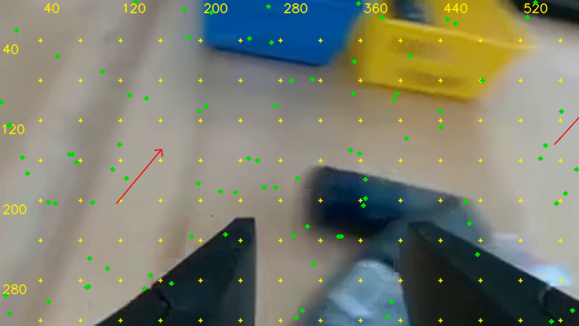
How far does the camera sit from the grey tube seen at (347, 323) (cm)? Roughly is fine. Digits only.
22

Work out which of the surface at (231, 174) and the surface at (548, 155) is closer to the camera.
surface at (231, 174)

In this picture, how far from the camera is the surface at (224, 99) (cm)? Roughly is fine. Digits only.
35

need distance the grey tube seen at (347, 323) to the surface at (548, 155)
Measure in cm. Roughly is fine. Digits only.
24

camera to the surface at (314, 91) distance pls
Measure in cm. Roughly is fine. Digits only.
38

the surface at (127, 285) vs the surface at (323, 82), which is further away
surface at (323, 82)

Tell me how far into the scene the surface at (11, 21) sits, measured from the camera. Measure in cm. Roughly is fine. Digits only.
36

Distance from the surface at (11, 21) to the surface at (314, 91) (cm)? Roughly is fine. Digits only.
20

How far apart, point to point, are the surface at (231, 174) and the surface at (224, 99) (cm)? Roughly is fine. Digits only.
7

